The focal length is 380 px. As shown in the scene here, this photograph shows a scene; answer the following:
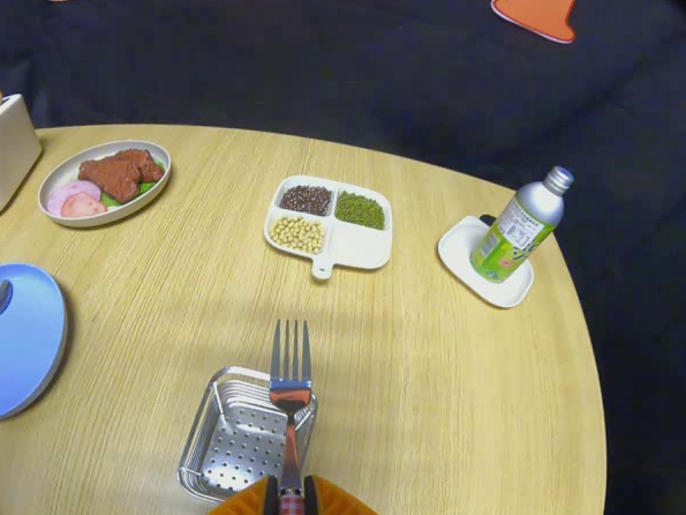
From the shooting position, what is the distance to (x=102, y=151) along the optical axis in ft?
1.602

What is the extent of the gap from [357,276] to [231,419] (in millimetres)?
224

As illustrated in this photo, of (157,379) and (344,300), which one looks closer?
(157,379)

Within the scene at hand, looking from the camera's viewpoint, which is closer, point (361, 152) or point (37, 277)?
point (37, 277)

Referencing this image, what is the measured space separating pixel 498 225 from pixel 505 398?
217 mm

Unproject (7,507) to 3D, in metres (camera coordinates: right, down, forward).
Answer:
(-0.310, 0.248, 0.162)

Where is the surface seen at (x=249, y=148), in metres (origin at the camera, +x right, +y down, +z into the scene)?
(-0.144, -0.209, 0.583)

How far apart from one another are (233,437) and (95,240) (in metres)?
0.324

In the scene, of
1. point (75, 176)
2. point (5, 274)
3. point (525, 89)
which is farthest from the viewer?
point (525, 89)

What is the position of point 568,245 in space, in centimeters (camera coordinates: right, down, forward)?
(50.1, -5.6, 73.3)

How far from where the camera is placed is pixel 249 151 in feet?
1.888

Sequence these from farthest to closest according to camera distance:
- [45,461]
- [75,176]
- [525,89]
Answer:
[525,89], [75,176], [45,461]

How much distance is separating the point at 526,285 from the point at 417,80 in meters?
0.414

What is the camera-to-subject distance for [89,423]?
0.252 meters

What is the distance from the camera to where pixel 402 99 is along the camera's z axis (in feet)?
1.993

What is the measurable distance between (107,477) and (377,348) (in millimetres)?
293

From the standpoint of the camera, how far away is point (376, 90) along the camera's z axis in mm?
601

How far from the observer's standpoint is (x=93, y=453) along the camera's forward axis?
0.766 ft

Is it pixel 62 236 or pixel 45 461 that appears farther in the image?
pixel 62 236

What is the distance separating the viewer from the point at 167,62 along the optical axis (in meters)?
0.574

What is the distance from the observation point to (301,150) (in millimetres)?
597

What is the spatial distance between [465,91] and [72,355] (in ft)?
2.326

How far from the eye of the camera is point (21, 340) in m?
0.280
